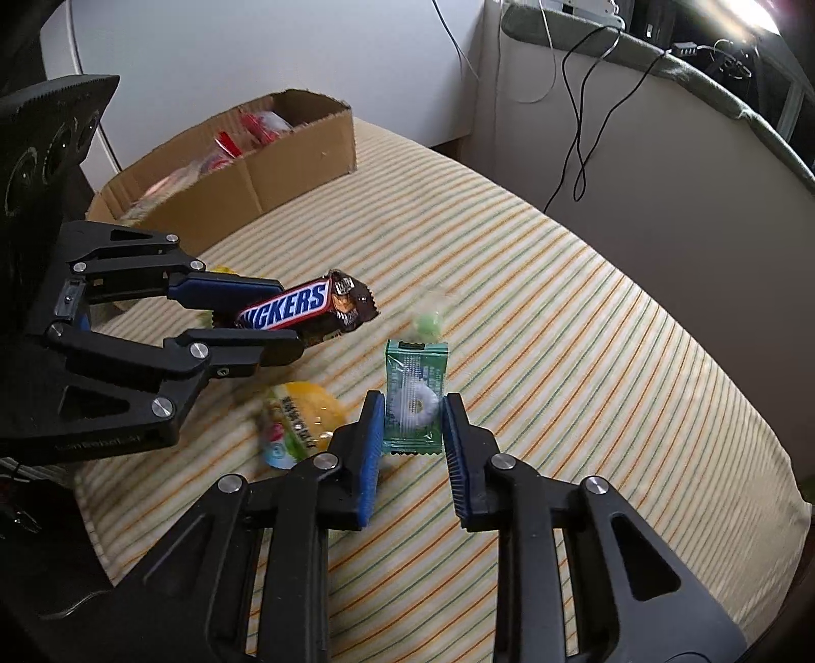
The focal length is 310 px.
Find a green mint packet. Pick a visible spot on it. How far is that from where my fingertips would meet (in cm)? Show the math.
Where the fingertips would meet: at (412, 409), depth ≈ 12.9 cm
Green mint packet: at (414, 366), depth ≈ 12.0 cm
Forward = object depth - fingertip depth = 12.0 - 12.9 = -0.9 cm
Right of the fingertips ≈ 0.1 cm
Down from the fingertips ≈ -1.9 cm
Distance = √(forward² + right² + down²) = √((-0.9)² + 0.1² + (-1.9)²) = 2.1 cm
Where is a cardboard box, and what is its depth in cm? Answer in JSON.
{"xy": [318, 153], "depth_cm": 22.1}
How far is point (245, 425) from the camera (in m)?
0.139
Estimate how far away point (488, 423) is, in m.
0.144
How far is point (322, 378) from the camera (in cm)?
15.7
